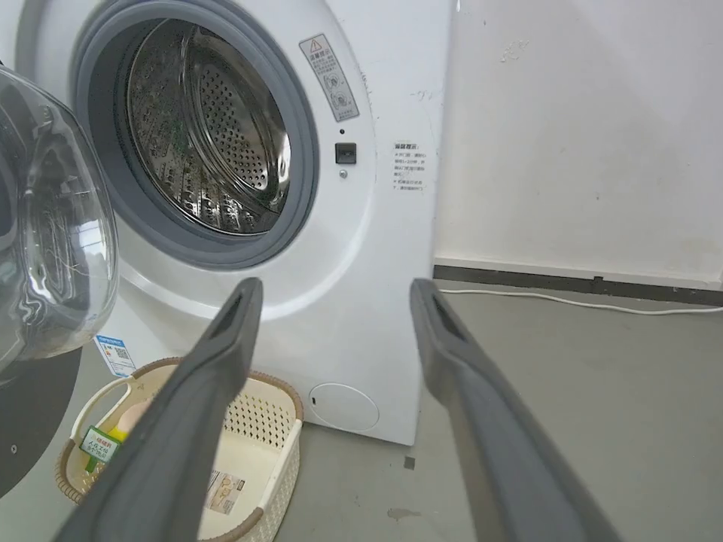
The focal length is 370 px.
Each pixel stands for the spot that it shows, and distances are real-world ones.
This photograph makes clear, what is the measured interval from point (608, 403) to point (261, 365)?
0.616m

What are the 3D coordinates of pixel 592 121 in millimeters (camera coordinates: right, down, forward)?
(458, -298, 765)

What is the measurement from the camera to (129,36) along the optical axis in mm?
392

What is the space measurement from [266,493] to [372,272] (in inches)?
10.74

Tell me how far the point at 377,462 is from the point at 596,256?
689mm

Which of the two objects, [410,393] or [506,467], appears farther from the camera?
[410,393]

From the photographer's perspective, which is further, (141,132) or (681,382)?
(681,382)

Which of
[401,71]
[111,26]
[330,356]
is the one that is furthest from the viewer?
[330,356]

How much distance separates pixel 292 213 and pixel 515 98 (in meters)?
0.589

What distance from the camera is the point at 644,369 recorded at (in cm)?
75.7

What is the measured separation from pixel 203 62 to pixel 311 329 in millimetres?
599

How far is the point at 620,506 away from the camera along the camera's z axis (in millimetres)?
542

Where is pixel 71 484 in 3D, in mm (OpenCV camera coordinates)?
(-355, 264, 410)

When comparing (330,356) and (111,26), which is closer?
(111,26)

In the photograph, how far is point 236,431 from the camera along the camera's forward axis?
61.3 cm

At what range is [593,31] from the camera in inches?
27.22

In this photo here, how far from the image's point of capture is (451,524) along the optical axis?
1.718 feet

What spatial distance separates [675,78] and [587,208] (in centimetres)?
27.7

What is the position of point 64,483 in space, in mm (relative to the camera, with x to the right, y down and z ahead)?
(-354, 256, 397)

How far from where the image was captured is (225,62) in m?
0.705

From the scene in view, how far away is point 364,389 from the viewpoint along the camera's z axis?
0.542m

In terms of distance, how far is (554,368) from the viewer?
2.511 feet

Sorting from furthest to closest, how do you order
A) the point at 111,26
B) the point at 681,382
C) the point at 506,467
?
the point at 681,382
the point at 111,26
the point at 506,467
